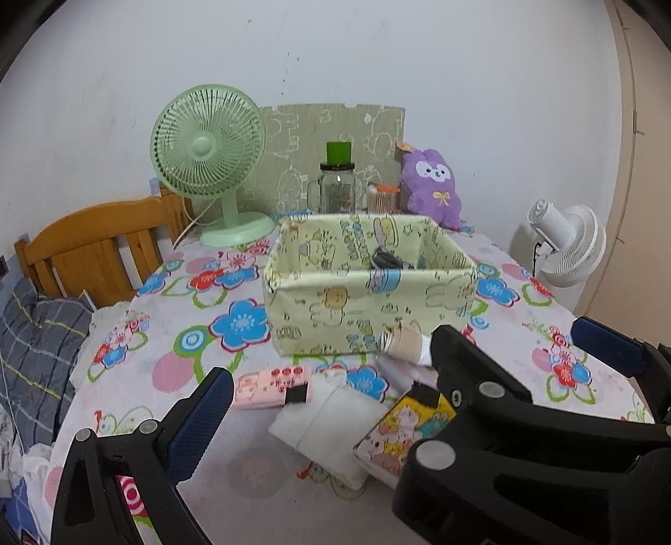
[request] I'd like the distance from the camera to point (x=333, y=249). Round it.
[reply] 36 cm.
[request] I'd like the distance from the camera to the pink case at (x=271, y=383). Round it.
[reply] 22 cm.
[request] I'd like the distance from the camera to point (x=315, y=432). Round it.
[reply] 18 cm.
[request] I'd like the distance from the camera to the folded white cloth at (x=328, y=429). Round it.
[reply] 18 cm.
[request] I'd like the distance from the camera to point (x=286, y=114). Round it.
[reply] 57 cm.
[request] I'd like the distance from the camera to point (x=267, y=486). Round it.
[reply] 15 cm.
